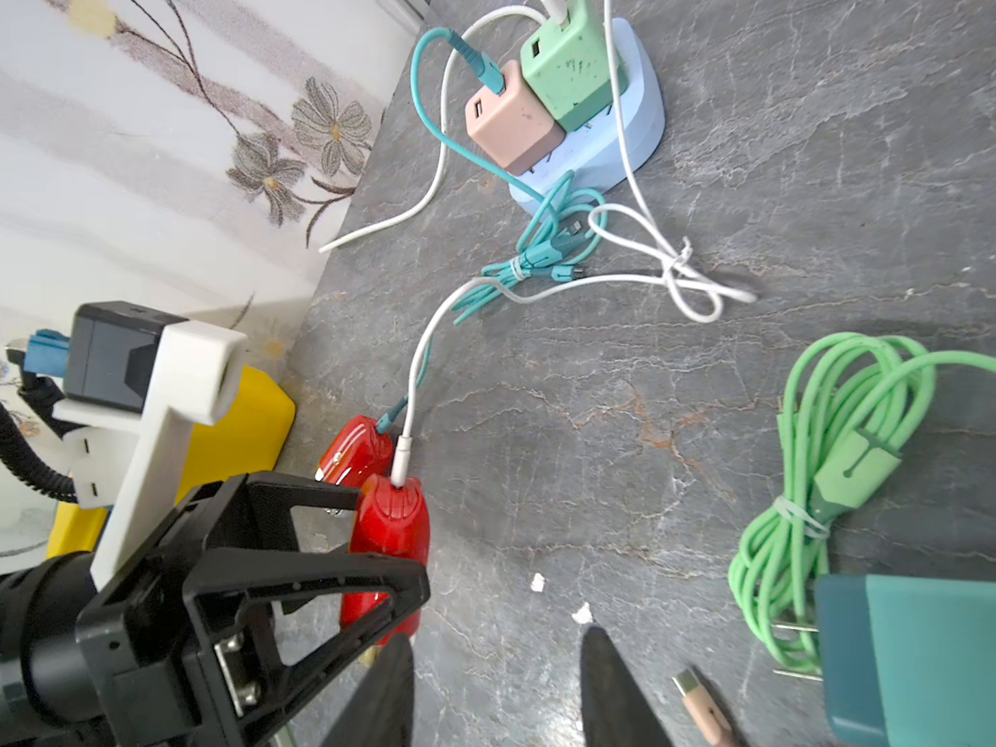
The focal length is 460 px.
<question>Align with the pink charger located at (512,126): left or right?</question>
<answer>right</answer>
<question>Distance between end-effector fingertips and the teal charger located at (936,659) (millimeters)?</question>
<answer>111</answer>
<question>Would the gripper still be short of the pink charger located at (512,126) after advancing 100 millimetres in the direction it points?</question>
<answer>yep</answer>
<question>From the hand camera, give the pink charger located at (512,126)'s vertical offset from the gripper centerline. Measure in millimeters. Use signs: + is down.</question>
<answer>-99</answer>
